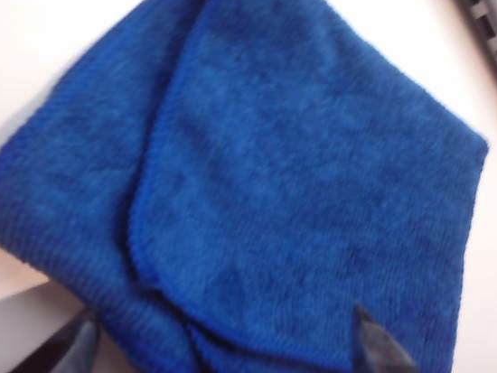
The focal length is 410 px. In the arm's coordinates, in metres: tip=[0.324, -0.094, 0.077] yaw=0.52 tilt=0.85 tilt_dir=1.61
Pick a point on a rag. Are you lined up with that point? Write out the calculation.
Rag: pixel (274, 174)
Going straight down, the gripper lands at: (184, 305)
Offset right in the image ~ 0.032 m
Offset up in the image ~ 0.043 m
Image right, in the arm's axes = (cos(yaw), sin(yaw)) = (cos(0.52), sin(0.52)) = (0.868, 0.497)
Image up, in the arm's axes = (-sin(yaw), cos(yaw)) = (-0.497, 0.868)
Move = offset right * image right + offset up * image up = 0.032 * (0.868, 0.497) + 0.043 * (-0.497, 0.868) = (0.006, 0.053) m
Target = tip + move = (0.324, -0.094) + (0.006, 0.053) = (0.330, -0.041) m
Distance to move = sqrt(0.006**2 + 0.053**2) = 0.053 m
Lined up (within 0.02 m)? 0.053 >= 0.02, so no
